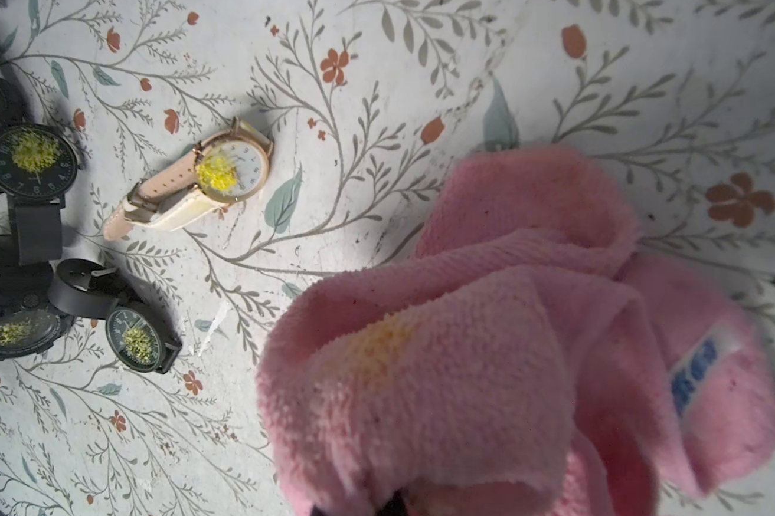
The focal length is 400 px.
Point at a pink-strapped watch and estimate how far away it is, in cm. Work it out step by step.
Position in the image: (218, 175)
Endpoints: (171, 164), (205, 214)
Apparent size = sqrt((205 - 171)^2 + (214 - 164)^2) = 60 px
Real size ≈ 2.7 cm
Depth = focal length * real size / apparent size = 400 * 2.7 / 60 = 18.0 cm
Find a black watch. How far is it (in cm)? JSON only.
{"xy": [92, 293], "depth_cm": 22.3}
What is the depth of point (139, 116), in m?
0.214
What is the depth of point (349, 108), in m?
0.162
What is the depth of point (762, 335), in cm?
11.7
